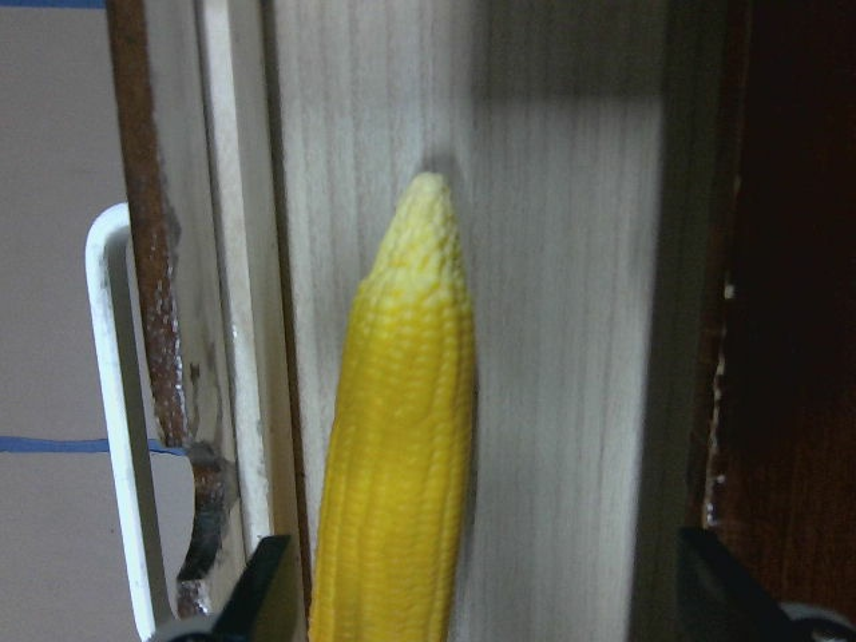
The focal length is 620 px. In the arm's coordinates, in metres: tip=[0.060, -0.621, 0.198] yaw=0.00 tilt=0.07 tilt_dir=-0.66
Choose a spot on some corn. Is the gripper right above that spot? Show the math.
Corn: pixel (403, 443)
Spot straight below the gripper: (462, 478)
Gap right in the picture ≈ -0.019 m
Gap up in the picture ≈ 0.016 m
Picture right, in the arm's axes = (cos(yaw), sin(yaw)) = (cos(0.00), sin(0.00)) = (1.000, 0.000)
Picture up, in the arm's axes = (-sin(yaw), cos(yaw)) = (0.000, 1.000)
Move = gap right × picture right + gap up × picture up = -0.019 × (1.000, 0.000) + 0.016 × (0.000, 1.000) = (-0.019, 0.016) m
New position = tip + move = (0.060, -0.621) + (-0.019, 0.016) = (0.041, -0.605) m
Distance to move = √((-0.019)² + 0.016²) = 0.025 m
Lined up (within 0.02 m)? 0.025 ≥ 0.02, so no
